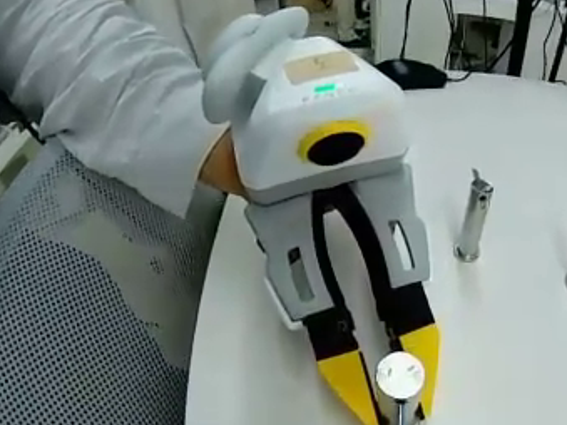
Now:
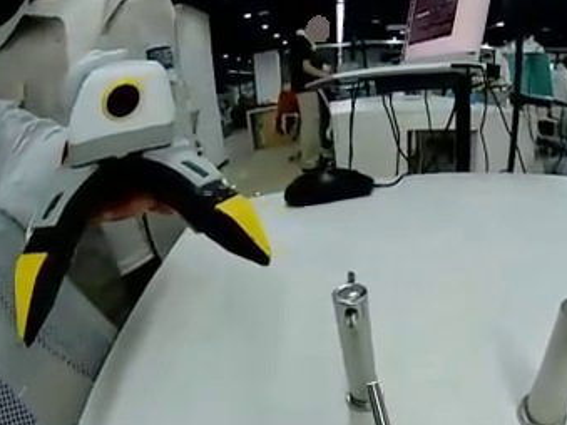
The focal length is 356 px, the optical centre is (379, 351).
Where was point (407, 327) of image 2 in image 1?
[489, 207]
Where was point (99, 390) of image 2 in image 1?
[225, 243]
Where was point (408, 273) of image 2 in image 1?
[487, 165]
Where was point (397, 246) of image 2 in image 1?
[474, 140]
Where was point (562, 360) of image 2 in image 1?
out of view
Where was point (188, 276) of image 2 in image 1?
hidden
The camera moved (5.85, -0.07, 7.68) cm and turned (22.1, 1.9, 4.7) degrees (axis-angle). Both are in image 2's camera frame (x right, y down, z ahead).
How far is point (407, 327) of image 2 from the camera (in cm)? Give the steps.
Match in image 1: (489, 207)
Lens distortion: too large to triangulate
Depth ≈ 21.7 cm
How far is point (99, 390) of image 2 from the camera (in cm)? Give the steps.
Match in image 1: (225, 243)
Lens distortion: too large to triangulate
Depth ≈ 18.9 cm
